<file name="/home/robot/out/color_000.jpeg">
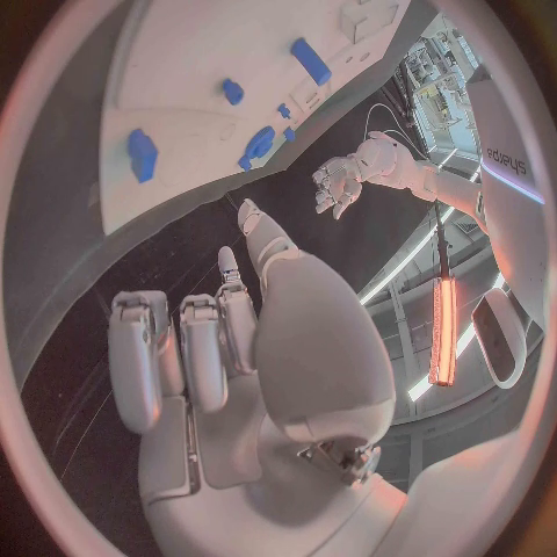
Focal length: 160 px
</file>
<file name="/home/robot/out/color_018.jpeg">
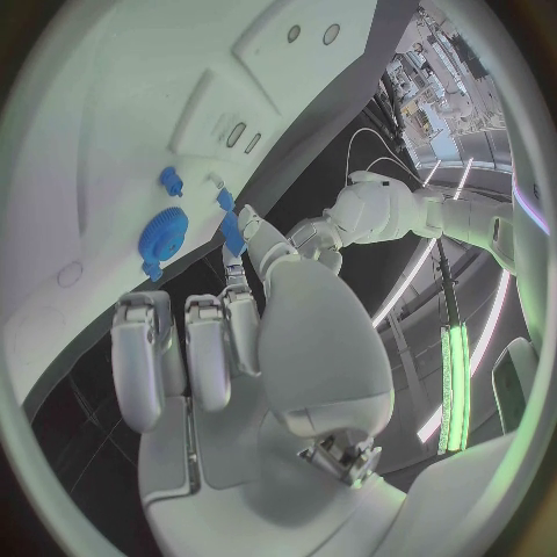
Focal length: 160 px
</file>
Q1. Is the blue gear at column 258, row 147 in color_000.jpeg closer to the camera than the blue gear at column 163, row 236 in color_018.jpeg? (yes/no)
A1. No.

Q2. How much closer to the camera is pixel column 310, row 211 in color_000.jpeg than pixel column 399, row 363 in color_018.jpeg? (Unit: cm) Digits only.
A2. 91.8

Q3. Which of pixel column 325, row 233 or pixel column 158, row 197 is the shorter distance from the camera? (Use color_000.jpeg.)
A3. pixel column 158, row 197

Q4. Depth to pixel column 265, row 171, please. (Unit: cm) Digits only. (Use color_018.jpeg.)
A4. 28.1

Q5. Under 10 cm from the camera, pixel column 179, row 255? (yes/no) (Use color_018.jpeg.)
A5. No.

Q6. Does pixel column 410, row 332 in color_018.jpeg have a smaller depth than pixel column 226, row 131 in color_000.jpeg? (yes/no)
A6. No.

